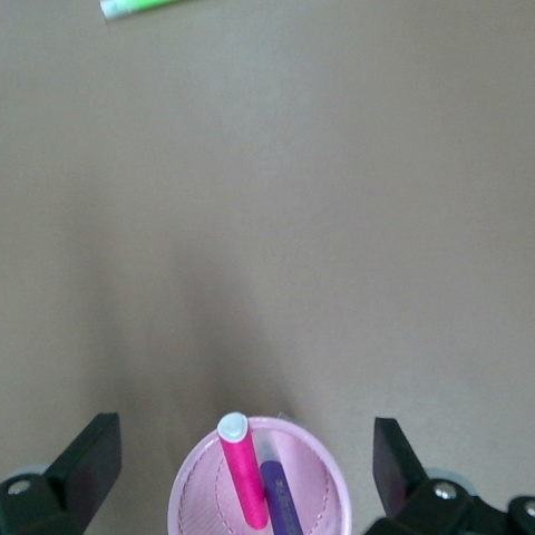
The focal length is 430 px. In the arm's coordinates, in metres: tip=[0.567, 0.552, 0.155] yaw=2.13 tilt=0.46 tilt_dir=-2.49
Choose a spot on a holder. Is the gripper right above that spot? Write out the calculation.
Holder: at (188, 483)
Where the gripper would land: (264, 425)
Gap right in the image ≈ -0.040 m
Gap up in the image ≈ -0.028 m
Image right, in the arm's axes = (cos(yaw), sin(yaw)) = (cos(2.13), sin(2.13)) = (-0.531, 0.848)
Image up, in the arm's axes = (-sin(yaw), cos(yaw)) = (-0.848, -0.531)
Move = gap right * image right + gap up * image up = -0.040 * (-0.531, 0.848) + (-0.028) * (-0.848, -0.531) = (0.045, -0.019) m
Target = tip + move = (0.567, 0.552) + (0.045, -0.019) = (0.612, 0.533) m
Length of the move = sqrt(0.045^2 + (-0.019)^2) = 0.049 m
Lined up (within 0.02 m)? 0.049 >= 0.02, so no
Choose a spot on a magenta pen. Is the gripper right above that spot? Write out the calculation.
Magenta pen: at (244, 478)
Where the gripper would land: (264, 425)
Gap right in the image ≈ -0.008 m
Gap up in the image ≈ -0.024 m
Image right, in the arm's axes = (cos(yaw), sin(yaw)) = (cos(2.13), sin(2.13)) = (-0.531, 0.848)
Image up, in the arm's axes = (-sin(yaw), cos(yaw)) = (-0.848, -0.531)
Move = gap right * image right + gap up * image up = -0.008 * (-0.531, 0.848) + (-0.024) * (-0.848, -0.531) = (0.025, 0.006) m
Target = tip + move = (0.567, 0.552) + (0.025, 0.006) = (0.592, 0.558) m
Length of the move = sqrt(0.025^2 + 0.006^2) = 0.026 m
Lined up (within 0.02 m)? 0.026 >= 0.02, so no
